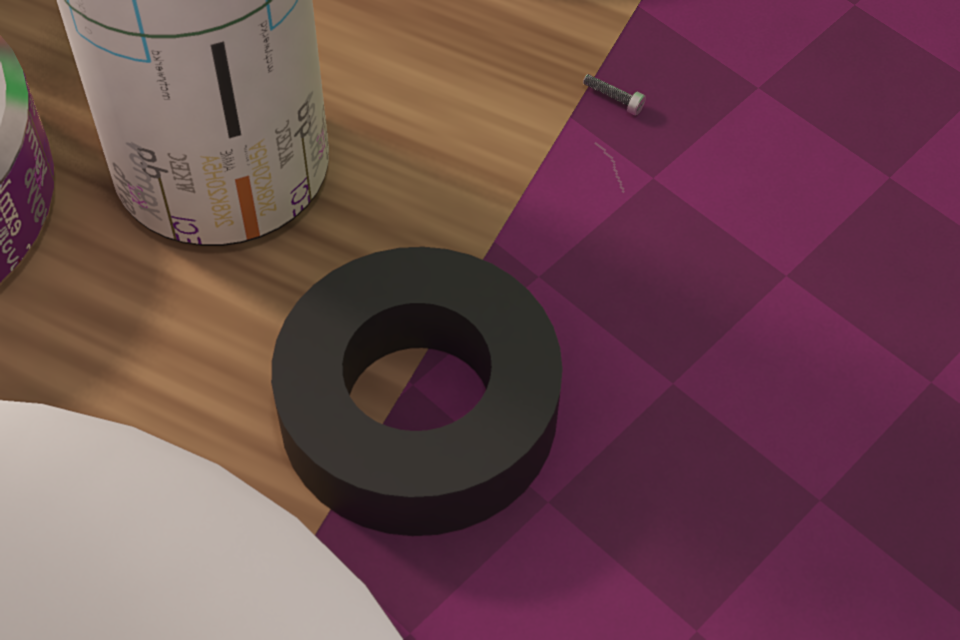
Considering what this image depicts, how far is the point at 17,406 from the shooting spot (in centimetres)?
32.1

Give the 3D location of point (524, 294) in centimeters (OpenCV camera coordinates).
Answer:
(1.0, -0.6, 33.3)

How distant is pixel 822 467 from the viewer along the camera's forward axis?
0.332 meters

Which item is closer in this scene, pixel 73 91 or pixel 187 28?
pixel 187 28

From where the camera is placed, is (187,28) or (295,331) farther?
(295,331)

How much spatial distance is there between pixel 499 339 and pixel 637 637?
0.227ft

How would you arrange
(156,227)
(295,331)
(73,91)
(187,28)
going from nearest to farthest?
(187,28) < (295,331) < (156,227) < (73,91)

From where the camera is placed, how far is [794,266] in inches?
14.22

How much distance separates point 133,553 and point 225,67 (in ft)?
0.331

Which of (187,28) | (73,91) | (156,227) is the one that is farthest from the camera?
(73,91)

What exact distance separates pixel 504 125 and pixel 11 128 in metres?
0.120

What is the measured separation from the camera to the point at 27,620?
0.996 ft

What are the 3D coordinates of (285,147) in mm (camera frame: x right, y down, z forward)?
(-44, -39, 339)

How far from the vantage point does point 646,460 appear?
332 mm

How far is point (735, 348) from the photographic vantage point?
0.348 metres

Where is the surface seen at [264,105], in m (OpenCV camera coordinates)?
(-0.046, -0.046, 0.323)

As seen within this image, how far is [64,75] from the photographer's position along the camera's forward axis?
15.37 inches

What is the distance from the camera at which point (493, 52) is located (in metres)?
0.397

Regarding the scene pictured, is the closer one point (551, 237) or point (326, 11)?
point (551, 237)

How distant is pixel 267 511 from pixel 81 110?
0.435 feet

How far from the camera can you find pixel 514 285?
1.095ft

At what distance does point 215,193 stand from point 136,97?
33 millimetres
